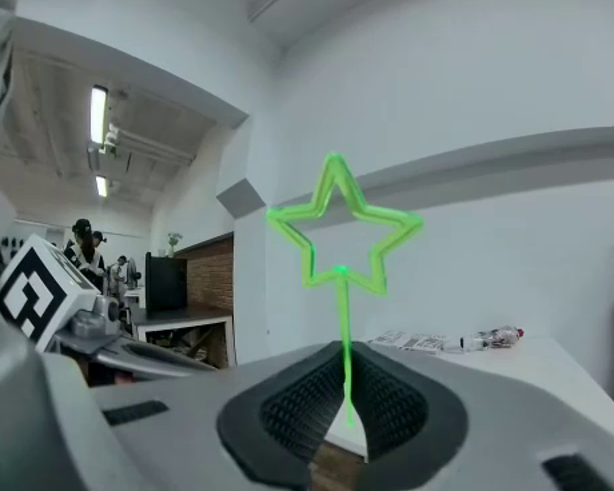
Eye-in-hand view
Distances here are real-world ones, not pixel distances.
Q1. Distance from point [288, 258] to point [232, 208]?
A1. 57.0cm

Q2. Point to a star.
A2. [342, 228]

